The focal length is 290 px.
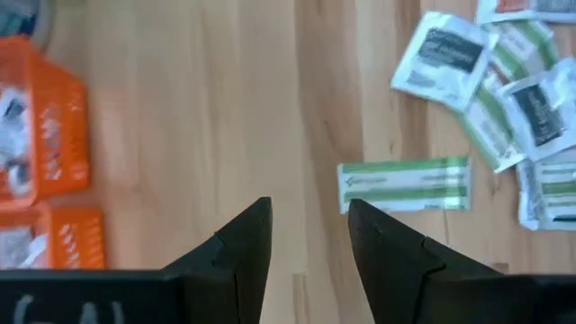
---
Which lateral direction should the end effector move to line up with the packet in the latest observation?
right

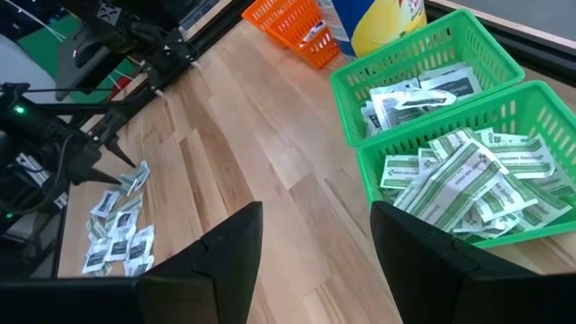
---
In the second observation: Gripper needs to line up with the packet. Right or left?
left

